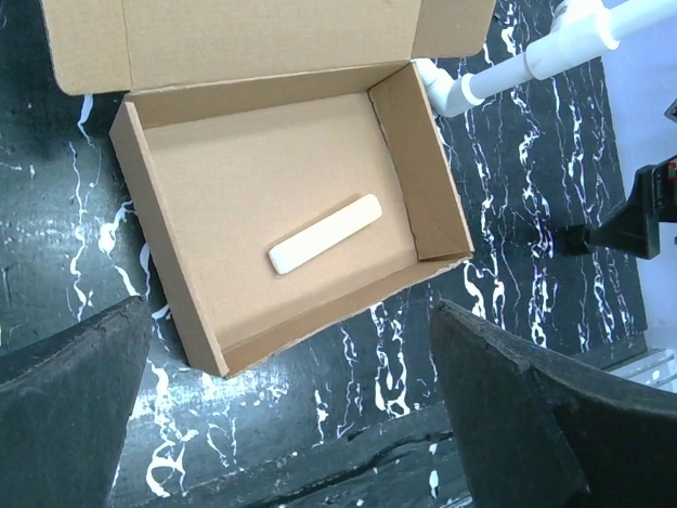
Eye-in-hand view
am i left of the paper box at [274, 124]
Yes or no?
no
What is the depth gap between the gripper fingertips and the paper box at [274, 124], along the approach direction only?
10.3 in
